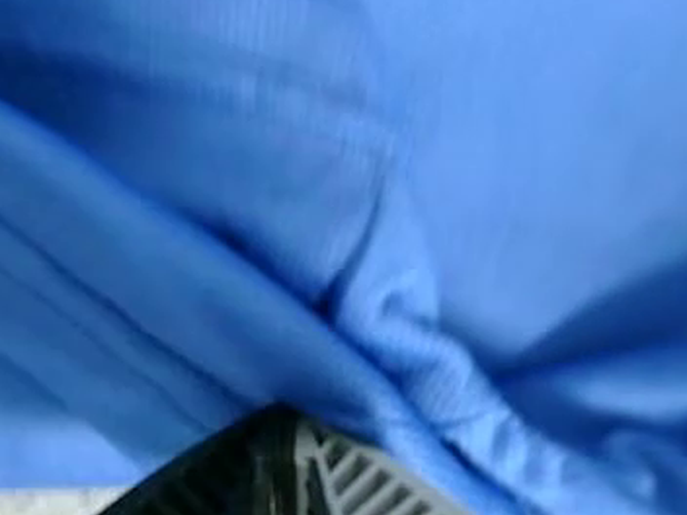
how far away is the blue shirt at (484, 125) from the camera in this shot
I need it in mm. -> 118mm
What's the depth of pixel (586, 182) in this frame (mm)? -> 120mm
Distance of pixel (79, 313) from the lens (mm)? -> 124mm
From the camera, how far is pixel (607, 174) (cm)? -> 12.0cm
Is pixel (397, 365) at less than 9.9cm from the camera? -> no
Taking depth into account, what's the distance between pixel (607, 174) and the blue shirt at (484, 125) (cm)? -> 1.8cm
